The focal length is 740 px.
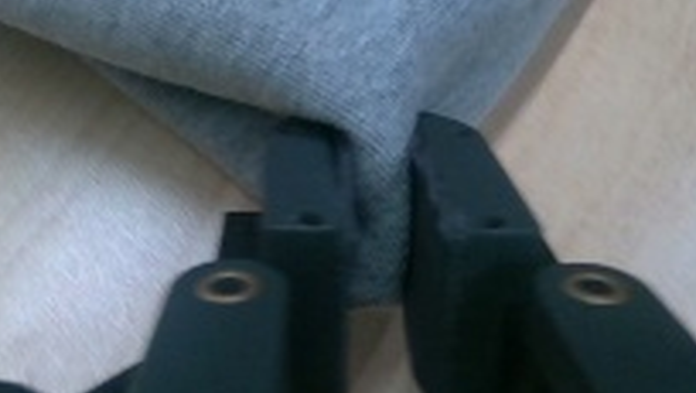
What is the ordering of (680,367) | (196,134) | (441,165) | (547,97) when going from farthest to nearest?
1. (547,97)
2. (196,134)
3. (441,165)
4. (680,367)

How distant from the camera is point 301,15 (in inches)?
3.75

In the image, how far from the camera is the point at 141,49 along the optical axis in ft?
0.316

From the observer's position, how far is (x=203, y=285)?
0.243 feet

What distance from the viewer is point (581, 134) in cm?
13.0

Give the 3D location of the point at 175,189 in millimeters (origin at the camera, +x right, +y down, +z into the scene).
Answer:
(-27, -1, 115)

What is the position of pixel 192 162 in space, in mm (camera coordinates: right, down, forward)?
(-24, -5, 116)

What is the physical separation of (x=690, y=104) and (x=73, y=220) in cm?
10.8

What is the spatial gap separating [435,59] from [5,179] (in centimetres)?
6.9

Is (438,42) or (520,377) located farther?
(438,42)

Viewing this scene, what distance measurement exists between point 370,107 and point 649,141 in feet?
0.204

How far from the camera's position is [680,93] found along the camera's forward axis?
135mm

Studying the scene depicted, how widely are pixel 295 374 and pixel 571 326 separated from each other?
0.030 metres

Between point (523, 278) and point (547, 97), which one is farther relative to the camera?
point (547, 97)

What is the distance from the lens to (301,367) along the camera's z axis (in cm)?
8.1

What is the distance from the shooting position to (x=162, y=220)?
116 millimetres

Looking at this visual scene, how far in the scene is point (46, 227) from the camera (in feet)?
0.371

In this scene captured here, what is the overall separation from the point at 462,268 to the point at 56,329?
2.51 inches

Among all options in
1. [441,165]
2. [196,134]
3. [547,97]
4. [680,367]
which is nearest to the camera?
[680,367]

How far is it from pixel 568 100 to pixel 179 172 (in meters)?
0.069

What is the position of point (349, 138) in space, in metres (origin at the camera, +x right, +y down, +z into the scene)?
(0.000, -0.007, 0.095)

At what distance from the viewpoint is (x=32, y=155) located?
0.384 feet

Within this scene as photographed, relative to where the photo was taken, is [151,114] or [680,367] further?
[151,114]
